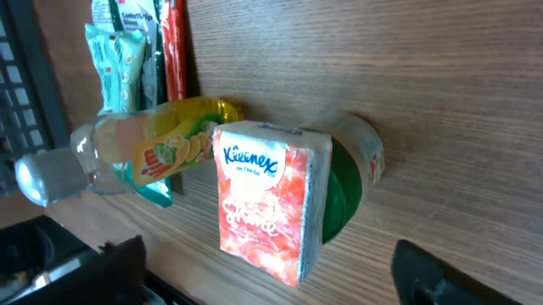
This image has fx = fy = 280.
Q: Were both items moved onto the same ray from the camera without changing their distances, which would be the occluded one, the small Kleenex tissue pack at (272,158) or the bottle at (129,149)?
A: the bottle
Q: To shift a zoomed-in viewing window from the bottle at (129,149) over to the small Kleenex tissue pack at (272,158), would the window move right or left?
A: right
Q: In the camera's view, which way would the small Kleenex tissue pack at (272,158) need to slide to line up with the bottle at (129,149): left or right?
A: left
